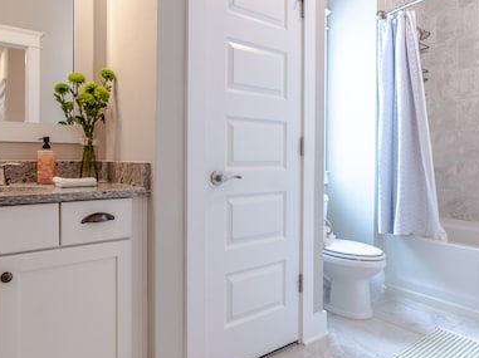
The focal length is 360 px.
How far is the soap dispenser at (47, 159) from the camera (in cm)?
160.1
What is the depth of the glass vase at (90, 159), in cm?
166.5
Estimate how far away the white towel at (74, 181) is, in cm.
144.5
